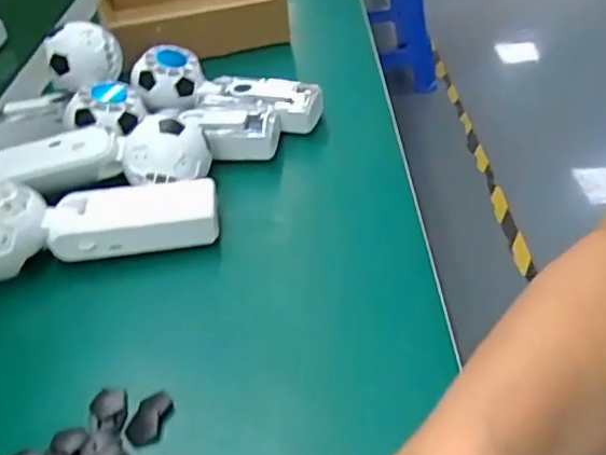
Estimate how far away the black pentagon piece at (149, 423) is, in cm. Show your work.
Endpoints: (165, 391), (135, 447)
Actual size ≈ 3.3 cm
Size in pixels = √((165 - 135)² + (447 - 391)²) = 64 px
Focal length ≈ 630 px
Distance = focal length · actual size / size in pixels = 630 · 3.3 / 64 = 32.5 cm
